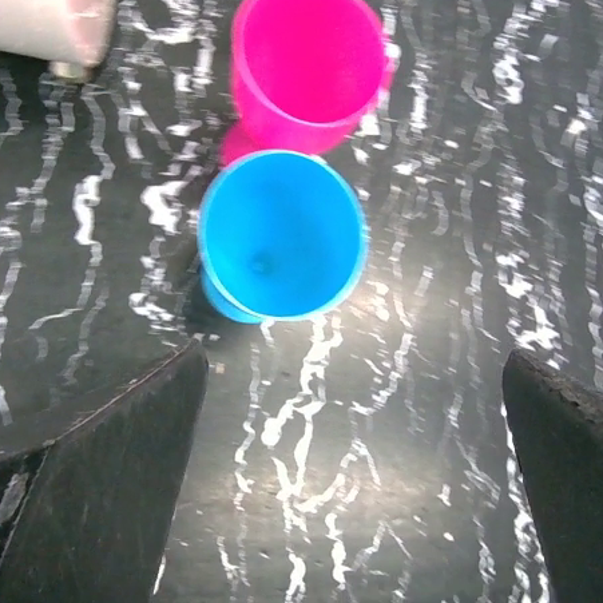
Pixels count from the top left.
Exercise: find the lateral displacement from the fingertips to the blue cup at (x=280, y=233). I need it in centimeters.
Approximately 5 cm left.
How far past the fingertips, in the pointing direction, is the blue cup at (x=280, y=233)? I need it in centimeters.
Around 16 cm to go.
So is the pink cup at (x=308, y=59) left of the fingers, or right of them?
Looks like left.
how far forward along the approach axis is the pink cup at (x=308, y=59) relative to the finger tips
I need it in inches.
Looks like 9 in.
